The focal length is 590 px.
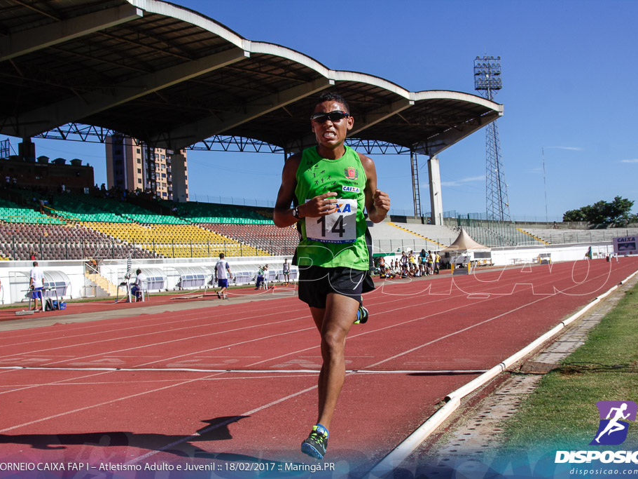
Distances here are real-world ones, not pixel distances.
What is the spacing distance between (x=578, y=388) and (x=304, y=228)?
2.66 meters

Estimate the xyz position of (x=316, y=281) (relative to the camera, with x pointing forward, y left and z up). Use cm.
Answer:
(358, 2, -26)

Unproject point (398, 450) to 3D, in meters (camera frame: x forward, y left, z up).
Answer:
(3.28, -0.45, -1.18)

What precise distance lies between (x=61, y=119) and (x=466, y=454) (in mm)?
42440

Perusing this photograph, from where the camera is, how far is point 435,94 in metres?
48.6

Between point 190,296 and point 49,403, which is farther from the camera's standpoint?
point 190,296

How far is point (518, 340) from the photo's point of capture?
27.1ft

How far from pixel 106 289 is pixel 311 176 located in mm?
27268

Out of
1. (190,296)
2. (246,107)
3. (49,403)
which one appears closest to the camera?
(49,403)

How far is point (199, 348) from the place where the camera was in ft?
29.9

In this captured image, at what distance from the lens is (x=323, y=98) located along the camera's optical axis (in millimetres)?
3742

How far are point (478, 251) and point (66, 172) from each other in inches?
1406

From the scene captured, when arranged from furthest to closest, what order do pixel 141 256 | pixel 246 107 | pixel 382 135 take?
pixel 382 135
pixel 246 107
pixel 141 256

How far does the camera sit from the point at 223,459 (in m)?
3.40

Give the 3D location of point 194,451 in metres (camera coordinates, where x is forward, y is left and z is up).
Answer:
(3.61, 0.76, -1.30)

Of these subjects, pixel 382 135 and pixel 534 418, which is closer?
pixel 534 418

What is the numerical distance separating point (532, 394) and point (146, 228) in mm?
35800

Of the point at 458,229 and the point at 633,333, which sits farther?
the point at 458,229

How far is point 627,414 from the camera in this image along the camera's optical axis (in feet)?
12.1

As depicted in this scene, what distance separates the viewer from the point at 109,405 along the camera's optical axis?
204 inches

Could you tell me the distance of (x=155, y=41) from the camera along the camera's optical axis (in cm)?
3190

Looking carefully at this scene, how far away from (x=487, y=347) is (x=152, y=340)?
20.0ft

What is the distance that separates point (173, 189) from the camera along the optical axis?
49.4m
